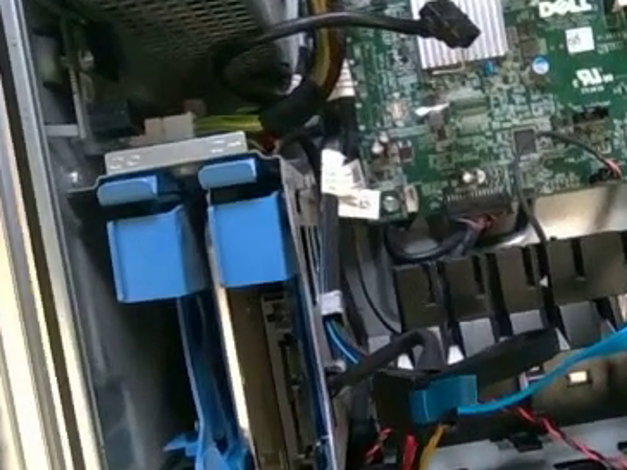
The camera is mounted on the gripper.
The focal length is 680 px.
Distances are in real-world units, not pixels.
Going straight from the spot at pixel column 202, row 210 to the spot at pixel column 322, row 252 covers 7 cm.
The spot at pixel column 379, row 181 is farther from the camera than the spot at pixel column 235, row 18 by 9 cm.
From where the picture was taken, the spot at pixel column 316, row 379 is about 22 cm away.
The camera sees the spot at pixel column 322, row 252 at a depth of 28 cm.
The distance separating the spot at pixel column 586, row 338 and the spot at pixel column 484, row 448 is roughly 6 cm.
